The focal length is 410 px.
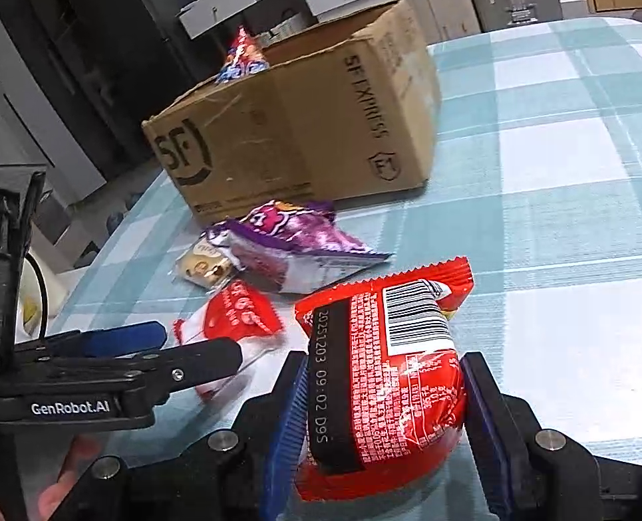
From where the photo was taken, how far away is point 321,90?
0.716 ft

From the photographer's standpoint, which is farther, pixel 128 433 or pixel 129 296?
pixel 129 296

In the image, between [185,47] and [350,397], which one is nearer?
[350,397]

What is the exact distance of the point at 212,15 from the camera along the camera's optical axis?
1636 millimetres

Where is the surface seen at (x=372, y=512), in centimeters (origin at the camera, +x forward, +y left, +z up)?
(13.3, -1.6, -9.6)

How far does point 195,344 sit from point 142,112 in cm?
251.3

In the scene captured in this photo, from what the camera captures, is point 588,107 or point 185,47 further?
point 185,47

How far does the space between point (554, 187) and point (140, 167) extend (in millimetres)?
2904

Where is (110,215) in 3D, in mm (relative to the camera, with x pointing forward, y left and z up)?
(2091, 1202, 252)

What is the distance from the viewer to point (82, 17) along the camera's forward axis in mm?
1772

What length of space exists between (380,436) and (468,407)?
0.024 m

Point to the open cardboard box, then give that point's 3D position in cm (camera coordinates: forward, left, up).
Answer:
[298,136], at (24.7, 1.5, 7.7)

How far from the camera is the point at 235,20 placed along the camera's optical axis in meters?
2.003

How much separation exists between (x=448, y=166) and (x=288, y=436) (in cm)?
22.4

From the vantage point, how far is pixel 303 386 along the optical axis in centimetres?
10.7

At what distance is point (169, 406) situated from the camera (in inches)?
8.98

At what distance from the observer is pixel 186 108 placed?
0.261 meters

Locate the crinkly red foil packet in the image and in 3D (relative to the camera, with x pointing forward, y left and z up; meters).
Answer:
(388,383), at (0.100, -0.017, -0.031)

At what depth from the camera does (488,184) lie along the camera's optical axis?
231 mm
